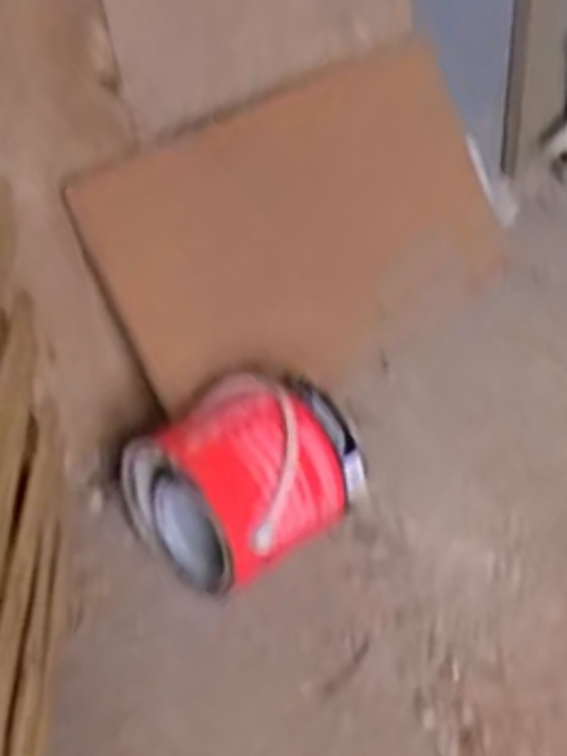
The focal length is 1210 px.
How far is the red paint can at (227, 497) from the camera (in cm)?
108.3
